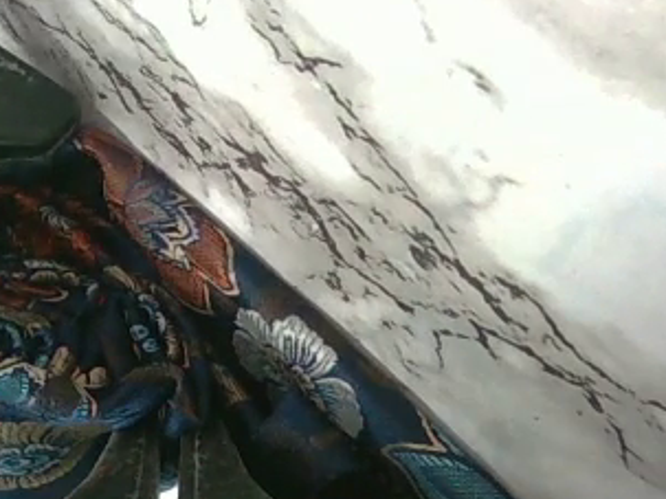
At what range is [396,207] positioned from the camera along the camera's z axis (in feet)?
0.329

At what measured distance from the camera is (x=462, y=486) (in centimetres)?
11.2

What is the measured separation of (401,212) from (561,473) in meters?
0.036

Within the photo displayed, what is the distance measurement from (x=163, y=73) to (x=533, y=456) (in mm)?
69

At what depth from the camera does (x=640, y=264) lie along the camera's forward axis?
0.273 ft

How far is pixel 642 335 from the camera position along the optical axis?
87mm

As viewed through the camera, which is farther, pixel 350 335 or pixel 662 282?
pixel 350 335

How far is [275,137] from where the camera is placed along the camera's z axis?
0.108m

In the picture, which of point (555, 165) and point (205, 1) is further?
point (205, 1)

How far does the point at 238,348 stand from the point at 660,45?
76 mm

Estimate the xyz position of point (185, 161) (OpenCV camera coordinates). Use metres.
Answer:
(-0.021, -0.013, 0.124)

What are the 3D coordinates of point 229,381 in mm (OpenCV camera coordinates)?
(-16, 20, 132)

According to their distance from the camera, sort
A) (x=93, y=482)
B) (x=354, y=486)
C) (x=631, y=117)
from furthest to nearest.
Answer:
(x=354, y=486), (x=93, y=482), (x=631, y=117)

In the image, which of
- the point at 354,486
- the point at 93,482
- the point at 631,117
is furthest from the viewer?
the point at 354,486

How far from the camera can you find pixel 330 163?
104 mm

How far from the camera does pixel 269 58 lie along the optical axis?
0.103 meters

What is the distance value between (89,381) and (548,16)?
0.249 ft

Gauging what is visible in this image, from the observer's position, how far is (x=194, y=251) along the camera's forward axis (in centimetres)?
12.8

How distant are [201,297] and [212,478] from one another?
0.034 metres

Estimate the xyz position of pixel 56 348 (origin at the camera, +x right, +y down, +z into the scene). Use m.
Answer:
(-0.039, 0.014, 0.118)

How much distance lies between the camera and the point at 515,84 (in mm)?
83

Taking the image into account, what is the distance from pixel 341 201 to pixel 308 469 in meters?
0.040
